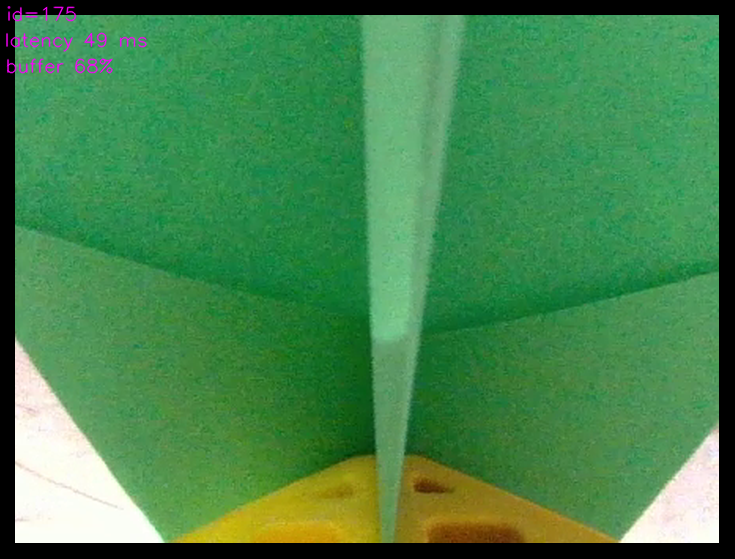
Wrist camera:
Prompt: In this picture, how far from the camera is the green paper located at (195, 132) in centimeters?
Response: About 8.3 cm

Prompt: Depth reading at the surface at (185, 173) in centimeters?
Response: About 8.3 cm

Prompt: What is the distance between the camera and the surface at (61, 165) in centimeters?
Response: About 8.3 cm

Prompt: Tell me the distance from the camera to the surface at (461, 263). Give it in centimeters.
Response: About 8.4 cm

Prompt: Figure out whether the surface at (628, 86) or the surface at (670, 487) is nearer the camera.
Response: The surface at (628, 86)

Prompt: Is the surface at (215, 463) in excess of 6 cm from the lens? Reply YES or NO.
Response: YES

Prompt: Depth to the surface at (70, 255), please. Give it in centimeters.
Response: About 8.5 cm

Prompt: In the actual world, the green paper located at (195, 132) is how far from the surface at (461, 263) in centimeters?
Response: About 4.0 cm

